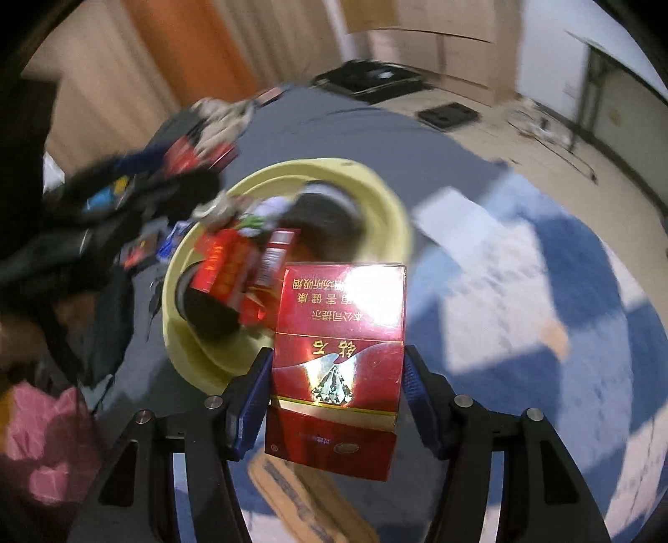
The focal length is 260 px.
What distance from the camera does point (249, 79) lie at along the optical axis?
4.470ft

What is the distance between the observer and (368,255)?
24.5 centimetres

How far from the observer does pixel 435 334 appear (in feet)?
0.67

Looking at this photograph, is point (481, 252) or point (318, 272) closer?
point (318, 272)

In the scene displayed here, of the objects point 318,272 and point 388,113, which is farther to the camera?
point 388,113

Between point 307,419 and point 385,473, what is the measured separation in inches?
1.60

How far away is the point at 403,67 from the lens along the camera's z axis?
137.9 centimetres

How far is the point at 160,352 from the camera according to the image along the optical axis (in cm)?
30.3

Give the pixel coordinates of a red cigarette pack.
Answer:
(338,359)

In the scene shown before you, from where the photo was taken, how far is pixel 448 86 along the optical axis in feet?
4.17

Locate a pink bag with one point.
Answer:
(37, 442)

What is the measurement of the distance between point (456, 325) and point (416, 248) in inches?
3.33

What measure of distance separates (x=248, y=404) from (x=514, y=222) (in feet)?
0.92

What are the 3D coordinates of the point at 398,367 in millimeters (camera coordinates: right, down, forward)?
(24, 30, 97)

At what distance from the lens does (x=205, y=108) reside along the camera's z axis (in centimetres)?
46.2

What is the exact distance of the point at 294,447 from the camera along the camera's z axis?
9.6 centimetres

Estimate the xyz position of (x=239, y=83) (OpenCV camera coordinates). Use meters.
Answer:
(-0.703, -1.473, 1.358)

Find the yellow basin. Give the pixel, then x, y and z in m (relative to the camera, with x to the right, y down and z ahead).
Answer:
[375, 192], at (0.039, -0.096, 0.250)

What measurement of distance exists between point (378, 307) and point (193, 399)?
0.892 feet

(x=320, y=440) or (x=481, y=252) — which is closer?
(x=320, y=440)
